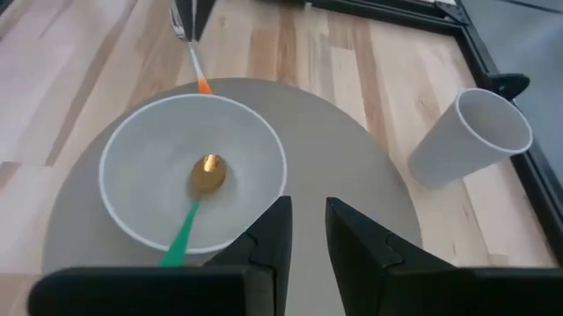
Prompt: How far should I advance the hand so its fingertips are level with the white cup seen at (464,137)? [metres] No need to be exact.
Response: 0.18 metres

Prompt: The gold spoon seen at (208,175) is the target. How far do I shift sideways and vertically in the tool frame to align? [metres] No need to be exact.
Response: Left by 0.09 metres and down by 0.06 metres

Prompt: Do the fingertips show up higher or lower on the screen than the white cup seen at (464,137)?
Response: Lower

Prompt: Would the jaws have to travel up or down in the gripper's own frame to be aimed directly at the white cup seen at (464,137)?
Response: Down

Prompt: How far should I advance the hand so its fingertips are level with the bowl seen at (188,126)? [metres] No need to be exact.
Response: 0.19 metres

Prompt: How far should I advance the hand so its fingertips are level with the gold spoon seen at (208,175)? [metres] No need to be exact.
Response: 0.17 metres

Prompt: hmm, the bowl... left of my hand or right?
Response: Left

